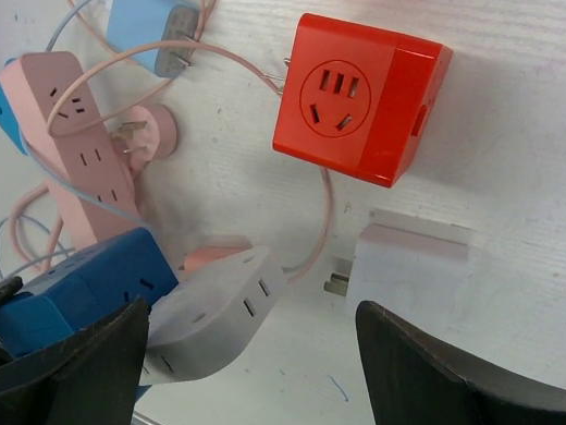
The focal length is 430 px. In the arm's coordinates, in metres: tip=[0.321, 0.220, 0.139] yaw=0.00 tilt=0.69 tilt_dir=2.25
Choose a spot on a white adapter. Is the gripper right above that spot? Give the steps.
White adapter: at (202, 324)
Spot straight below the gripper: (275, 291)
Offset right in the picture ≈ -0.011 m
Offset up in the picture ≈ -0.001 m
Picture right, in the arm's axes = (cos(yaw), sin(yaw)) = (cos(0.00), sin(0.00)) = (1.000, 0.000)
Picture up, in the arm's axes = (-sin(yaw), cos(yaw)) = (0.000, 1.000)
Move = offset right × picture right + offset up × picture up = -0.011 × (1.000, 0.000) + (-0.001) × (0.000, 1.000) = (-0.011, -0.001) m
Target = tip + move = (0.321, 0.220) + (-0.011, -0.001) = (0.310, 0.219) m
Length of the move = √((-0.011)² + (-0.001)²) = 0.011 m
Lined up (within 0.02 m)? 0.011 < 0.02, so yes
